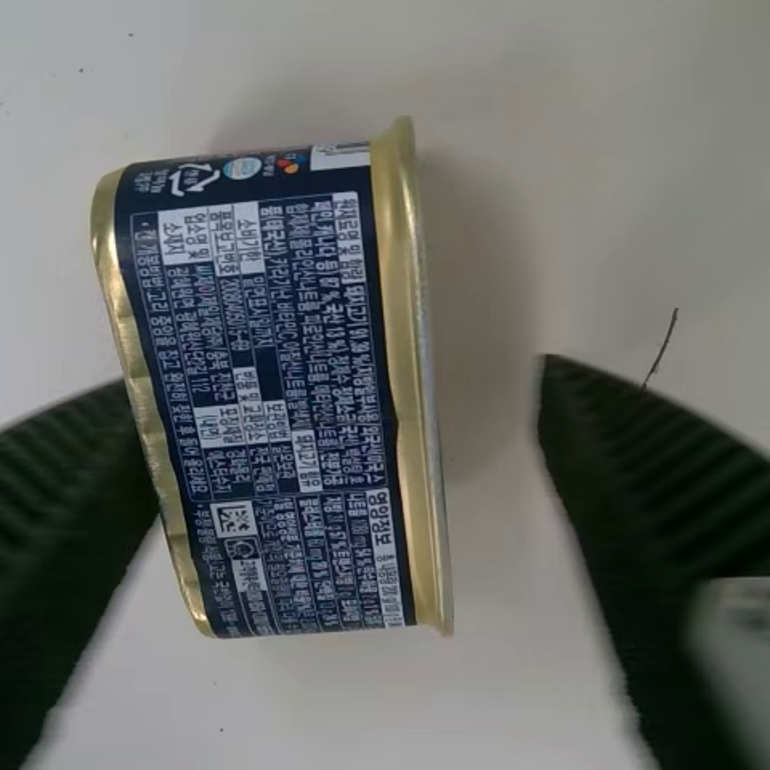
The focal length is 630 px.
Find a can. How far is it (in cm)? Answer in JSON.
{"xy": [265, 279], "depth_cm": 9.5}
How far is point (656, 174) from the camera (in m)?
0.15
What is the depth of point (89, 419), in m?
0.10
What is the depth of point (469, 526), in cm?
17.6
